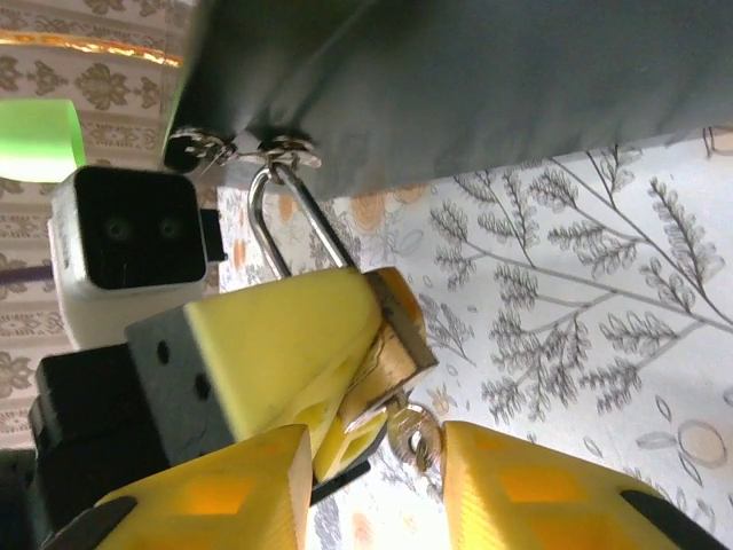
Query: the spot at (84, 405) vs the brass padlock located at (395, 332), which is further away
Options: the brass padlock located at (395, 332) | the spot at (84, 405)
Result: the spot at (84, 405)
Query: Tell me how far into the scene the spot at (606, 232) sits, measured from the camera.
Options: 30.2 inches | 4.4 inches | 8.4 inches | 15.9 inches
Result: 4.4 inches
Query: Camera distance of the silvery key located at (412, 439)?
Options: 1.7 inches | 1.1 inches | 2.5 inches | 3.8 inches
Result: 3.8 inches
Query: How far apart, point to point, are the spot at (606, 232) and the silvery key located at (412, 439)?
Options: 6.0 inches | 2.8 inches
Result: 2.8 inches
Query: Estimate how far the brass padlock located at (395, 332) lies from the spot at (360, 212) in the physical scene.
Options: 11.4 inches | 1.7 inches | 3.2 inches | 6.0 inches
Result: 6.0 inches
Query: For this image, determine the depth of the spot at (663, 250).
Options: 2.2 inches | 0.7 inches | 1.2 inches | 3.9 inches
Result: 3.9 inches
Query: How far away from the viewer does the spot at (557, 375) sit?
Options: 20.3 inches | 10.1 inches | 5.0 inches
Result: 5.0 inches
Query: Report the depth value at the spot at (360, 212).
Options: 16.8 inches | 5.3 inches | 3.0 inches | 9.4 inches
Result: 9.4 inches
